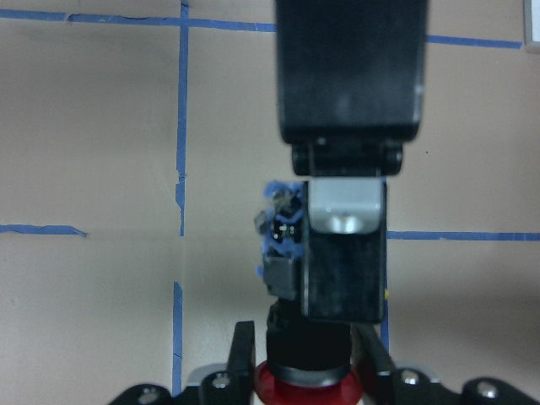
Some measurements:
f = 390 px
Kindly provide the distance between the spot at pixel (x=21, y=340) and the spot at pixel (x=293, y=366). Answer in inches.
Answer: 16.7 inches
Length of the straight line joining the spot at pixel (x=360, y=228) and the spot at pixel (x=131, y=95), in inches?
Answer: 16.5 inches
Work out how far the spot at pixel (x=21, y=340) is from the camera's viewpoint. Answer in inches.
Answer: 16.7 inches
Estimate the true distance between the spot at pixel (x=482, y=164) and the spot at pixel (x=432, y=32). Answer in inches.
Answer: 7.0 inches
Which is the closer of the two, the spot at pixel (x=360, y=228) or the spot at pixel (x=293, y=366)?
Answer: the spot at pixel (x=360, y=228)
